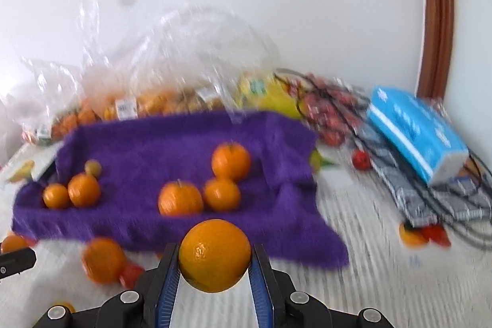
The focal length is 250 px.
Camera distance of the orange? A rough figure will do. Tell me briefly.
Roughly 10 cm.

Would a ruler show the orange as wider than 8 cm? Answer yes or no.
No

